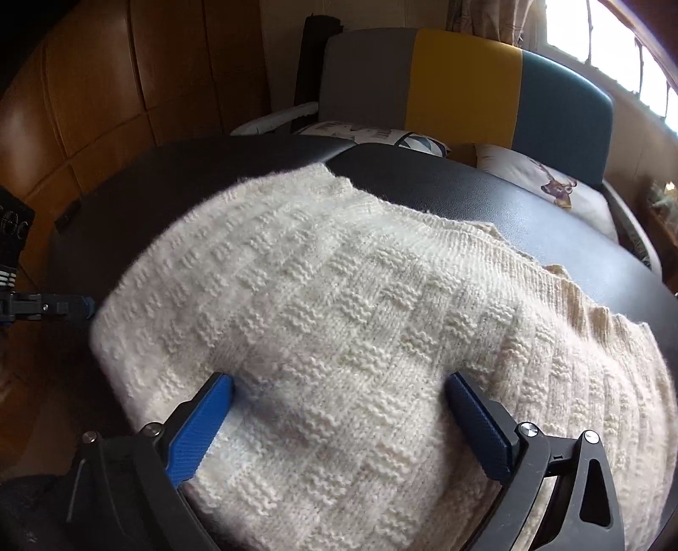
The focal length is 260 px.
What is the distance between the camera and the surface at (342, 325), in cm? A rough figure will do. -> 11 cm from the camera.
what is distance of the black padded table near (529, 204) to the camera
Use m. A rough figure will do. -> That's 0.24 m.
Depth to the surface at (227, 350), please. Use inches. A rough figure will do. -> I'd say 4 in.
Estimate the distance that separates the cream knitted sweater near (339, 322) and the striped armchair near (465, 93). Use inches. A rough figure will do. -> approx 35 in
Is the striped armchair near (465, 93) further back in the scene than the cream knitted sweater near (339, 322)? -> yes
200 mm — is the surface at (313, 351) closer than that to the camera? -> yes
